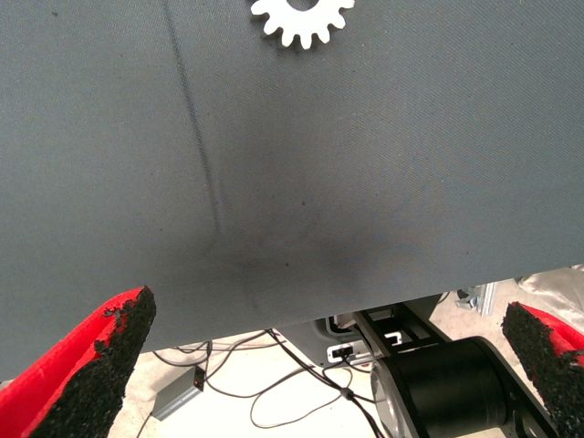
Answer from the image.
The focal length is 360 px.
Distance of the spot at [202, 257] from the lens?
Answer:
7.5 inches
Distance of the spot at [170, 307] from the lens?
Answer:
7.9 inches
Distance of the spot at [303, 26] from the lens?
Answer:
5.2 inches
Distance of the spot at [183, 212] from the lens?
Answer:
7.1 inches
